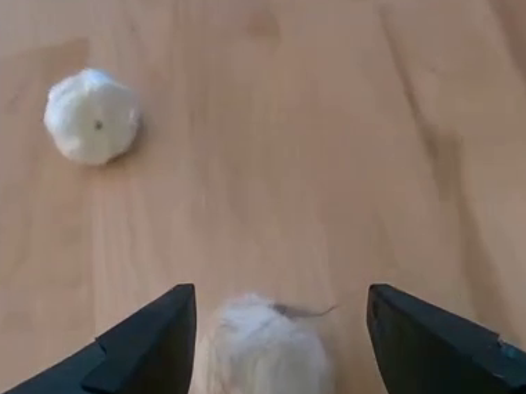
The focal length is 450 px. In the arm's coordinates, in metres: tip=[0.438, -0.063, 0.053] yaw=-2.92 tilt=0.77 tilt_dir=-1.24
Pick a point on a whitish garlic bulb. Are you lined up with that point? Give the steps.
Whitish garlic bulb: at (260, 375)
Where the gripper would land, going straight down: (286, 326)
Gap right in the picture ≈ -0.007 m
Gap up in the picture ≈ -0.014 m
Picture right, in the arm's axes = (cos(yaw), sin(yaw)) = (cos(-2.92), sin(-2.92)) = (-0.976, -0.220)
Picture up, in the arm's axes = (-sin(yaw), cos(yaw)) = (0.220, -0.976)
Move = gap right × picture right + gap up × picture up = -0.007 × (-0.976, -0.220) + (-0.014) × (0.220, -0.976) = (0.004, 0.015) m
Target = tip + move = (0.438, -0.063) + (0.004, 0.015) = (0.442, -0.048) m
Length of the move = √(0.004² + 0.015²) = 0.016 m
Lined up (within 0.02 m)? 0.016 < 0.02, so yes
